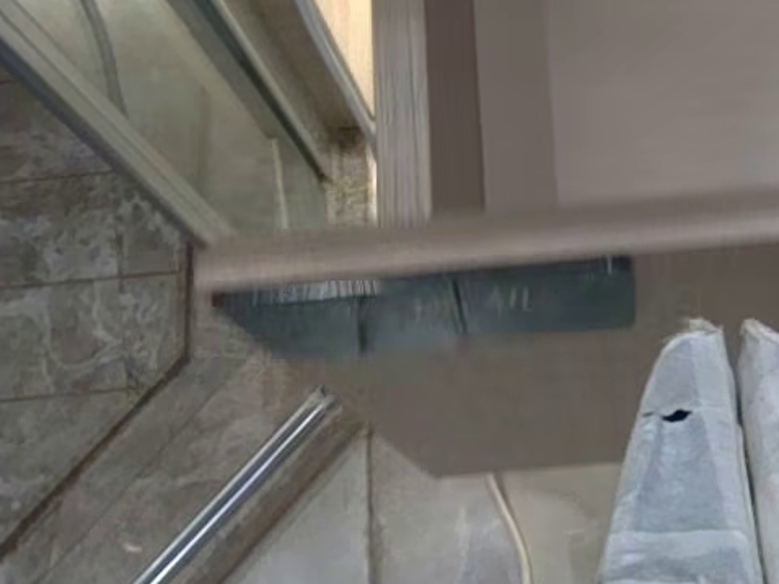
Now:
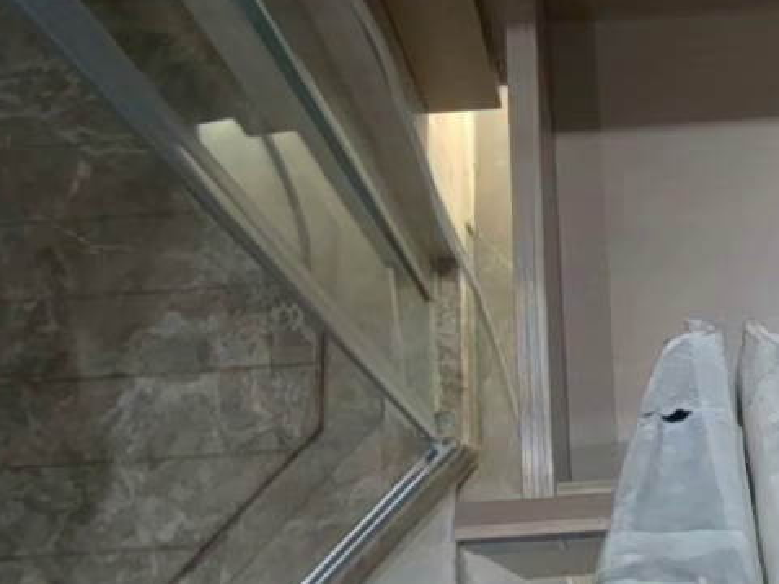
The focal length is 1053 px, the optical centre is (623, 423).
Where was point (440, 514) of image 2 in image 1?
[346, 468]
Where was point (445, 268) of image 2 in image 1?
[348, 139]
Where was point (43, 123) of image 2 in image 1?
out of view
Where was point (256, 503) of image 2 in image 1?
[96, 458]
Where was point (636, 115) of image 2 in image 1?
out of view
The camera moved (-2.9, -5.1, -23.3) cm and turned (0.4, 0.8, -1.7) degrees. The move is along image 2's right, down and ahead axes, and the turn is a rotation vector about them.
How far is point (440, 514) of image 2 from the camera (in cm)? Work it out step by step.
Same point in image 1: (346, 468)
Lens distortion: small
Corrected for the turn = (346, 468) rotated by (-0.4, -0.8, 1.7) degrees = (329, 467)
Parallax in x = 329 − 440 = -111 px
Pixels from centre = 329 − 623 = -294 px
Depth = (focal length × move right − pixels from centre × move ahead) / parallax = (1053 × (-2.9) − (-294) × (-23.3)) / (-111) = (-3053.7 − 6850.2) / (-111) = -9903.9 / (-111) = 89.2 cm
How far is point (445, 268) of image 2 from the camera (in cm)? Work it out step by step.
Same point in image 1: (348, 139)
Lens distortion: small
Corrected for the turn = (348, 139) rotated by (-0.4, -0.8, 1.7) degrees = (341, 138)
Parallax in y = 138 − 268 = -130 px
Pixels from centre = 138 − 423 = -285 px
Depth = (focal length × move down − pixels from centre × move ahead) / parallax = (1053 × (-5.1) − (-285) × (-23.3)) / (-130) = (-5370.3 − 6640.5) / (-130) = -12010.8 / (-130) = 92.4 cm
